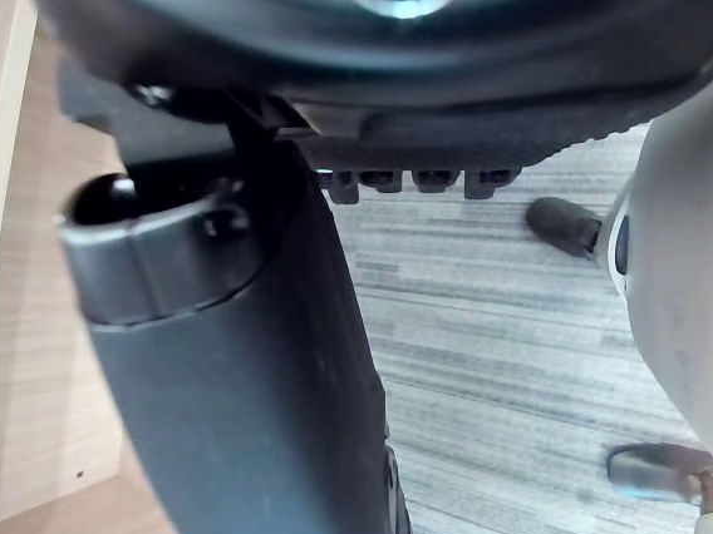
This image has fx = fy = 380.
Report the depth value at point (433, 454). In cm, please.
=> 60.7 cm
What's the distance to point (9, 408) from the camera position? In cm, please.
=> 51.8 cm
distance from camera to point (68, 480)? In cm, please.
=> 64.2 cm
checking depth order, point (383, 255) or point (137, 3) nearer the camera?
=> point (137, 3)
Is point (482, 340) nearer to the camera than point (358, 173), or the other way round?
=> point (358, 173)
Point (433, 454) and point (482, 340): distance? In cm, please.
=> 20.6 cm
